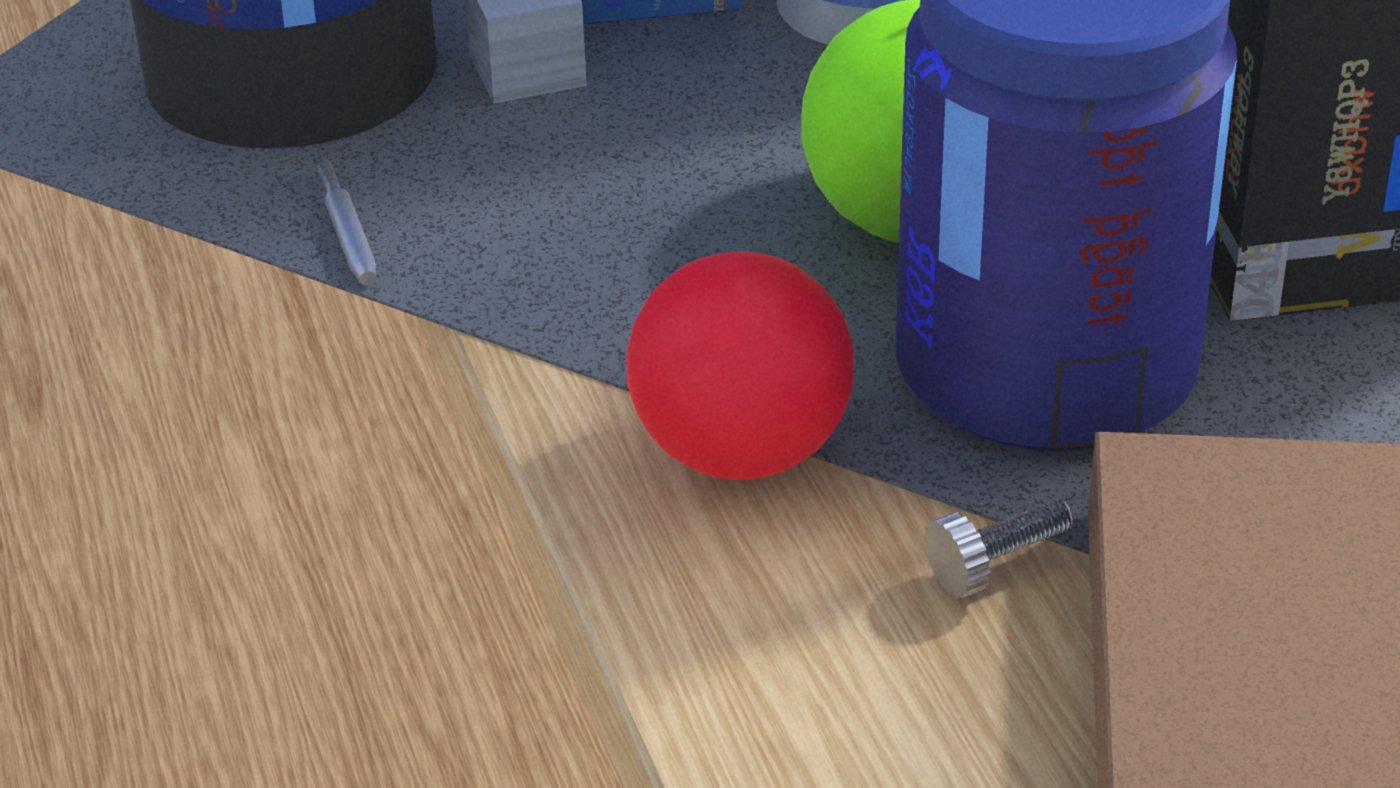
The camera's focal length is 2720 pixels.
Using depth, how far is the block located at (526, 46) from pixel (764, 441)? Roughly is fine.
205 millimeters
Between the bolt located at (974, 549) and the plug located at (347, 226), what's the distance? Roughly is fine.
217 millimeters
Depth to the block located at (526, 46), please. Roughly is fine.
797 millimeters
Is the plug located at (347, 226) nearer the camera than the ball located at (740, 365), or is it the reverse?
the ball
